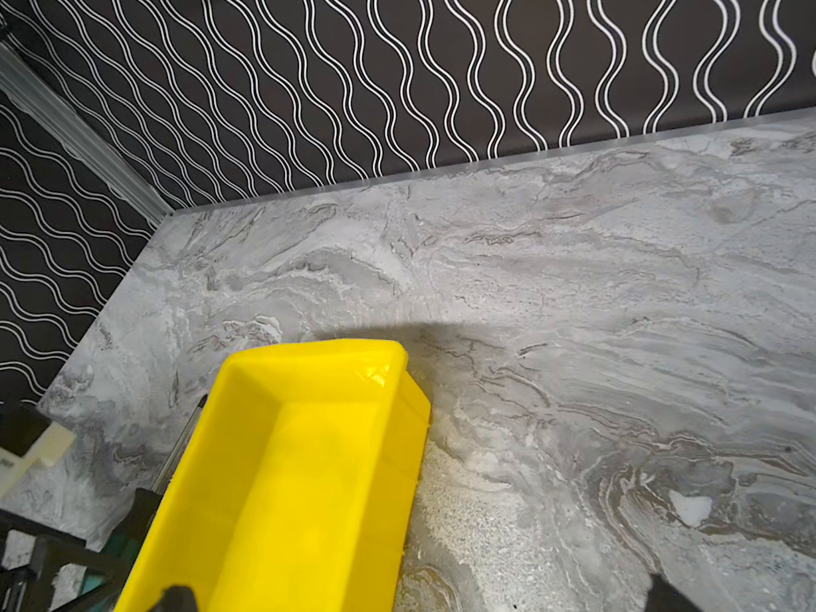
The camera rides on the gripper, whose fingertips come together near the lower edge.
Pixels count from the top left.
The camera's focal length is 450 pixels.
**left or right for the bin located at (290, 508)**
Left.

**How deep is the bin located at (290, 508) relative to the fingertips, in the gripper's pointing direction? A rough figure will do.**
Approximately 9 inches.

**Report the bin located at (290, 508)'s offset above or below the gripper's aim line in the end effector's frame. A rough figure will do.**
7 inches down.

